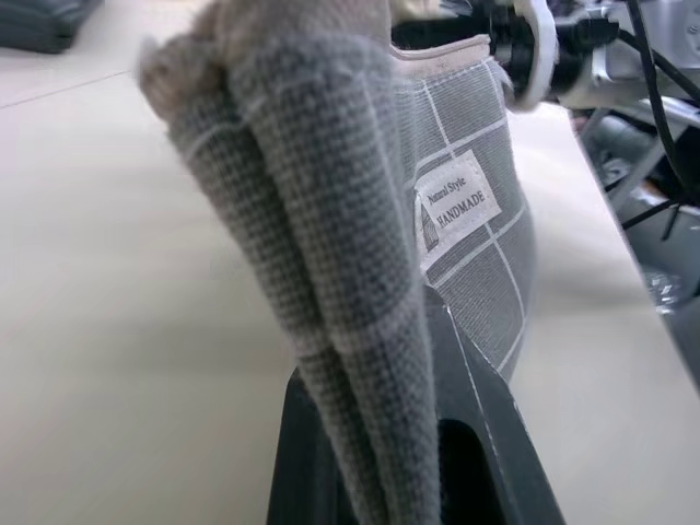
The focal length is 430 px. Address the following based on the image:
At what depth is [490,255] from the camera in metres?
0.135

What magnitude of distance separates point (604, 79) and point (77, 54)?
1.224 ft

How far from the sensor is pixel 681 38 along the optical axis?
22.9 cm

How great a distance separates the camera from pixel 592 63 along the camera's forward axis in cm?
24.0

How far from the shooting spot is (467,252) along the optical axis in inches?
4.96

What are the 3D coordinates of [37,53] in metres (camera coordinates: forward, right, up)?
(0.318, -0.229, 0.156)

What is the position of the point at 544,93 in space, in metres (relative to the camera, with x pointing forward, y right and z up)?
(0.248, 0.114, 0.098)

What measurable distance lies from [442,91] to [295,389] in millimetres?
99

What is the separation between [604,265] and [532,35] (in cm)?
17.6

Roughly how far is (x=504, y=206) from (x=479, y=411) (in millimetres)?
98

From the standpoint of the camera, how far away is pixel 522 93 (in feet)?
0.820

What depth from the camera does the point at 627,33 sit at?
233mm

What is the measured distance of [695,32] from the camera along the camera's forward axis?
0.748ft

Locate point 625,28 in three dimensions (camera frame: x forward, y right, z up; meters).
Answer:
(0.233, 0.152, 0.128)

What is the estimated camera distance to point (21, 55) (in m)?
0.310

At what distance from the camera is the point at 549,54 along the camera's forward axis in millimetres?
233

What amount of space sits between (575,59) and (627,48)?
0.088 feet

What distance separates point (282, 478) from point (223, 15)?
0.058 m
